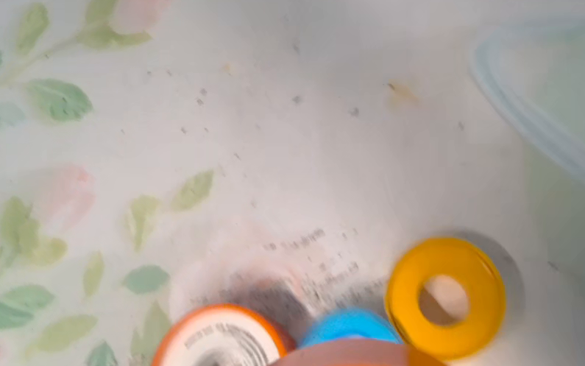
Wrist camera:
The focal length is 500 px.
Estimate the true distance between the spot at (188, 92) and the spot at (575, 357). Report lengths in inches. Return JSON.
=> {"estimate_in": 10.4}
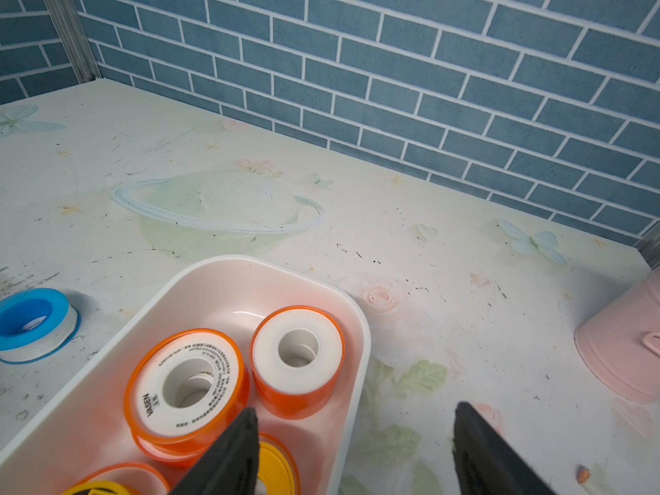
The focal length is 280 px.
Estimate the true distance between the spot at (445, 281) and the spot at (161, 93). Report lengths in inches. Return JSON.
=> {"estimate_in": 28.0}
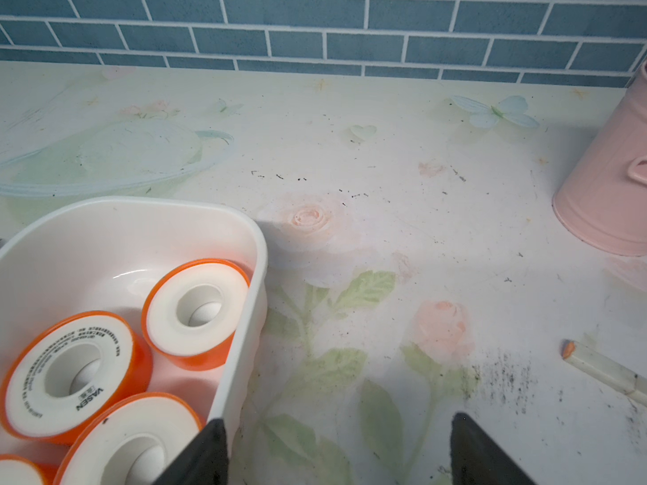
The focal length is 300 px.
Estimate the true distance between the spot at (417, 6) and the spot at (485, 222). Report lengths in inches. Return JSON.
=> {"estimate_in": 13.3}
